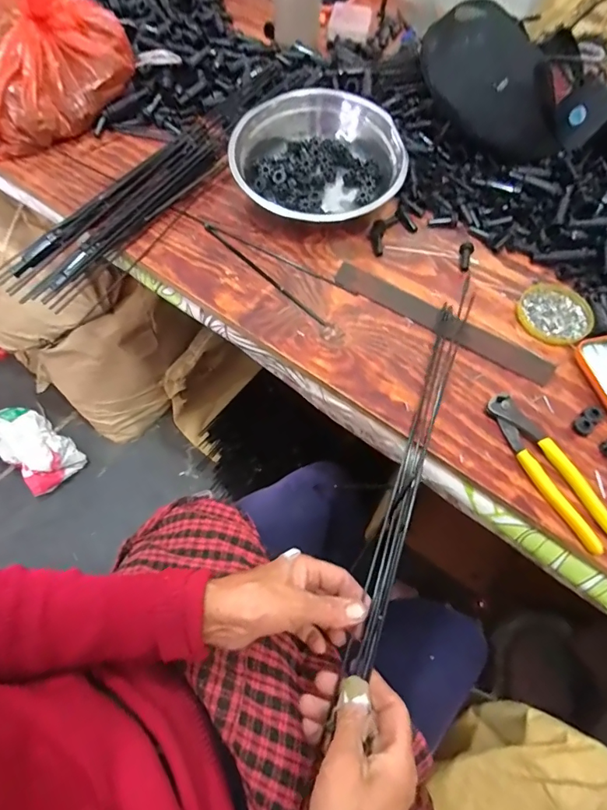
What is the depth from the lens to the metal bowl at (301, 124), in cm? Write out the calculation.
Edge pixels: (228, 159), (408, 159)
True size across the view ≈ 23.7 cm
Size in pixels = 408 - 228 = 180 px
Focal length ≈ 440 px
Depth = focal length * true size / size in pixels = 440 * 23.7 / 180 = 57.9 cm
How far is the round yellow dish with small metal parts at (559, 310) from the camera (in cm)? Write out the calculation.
Edge pixels: (515, 315), (594, 315)
True size across the view ≈ 9.3 cm
Size in pixels = 594 - 515 = 79 px
Depth = focal length * true size / size in pixels = 440 * 9.3 / 79 = 51.8 cm
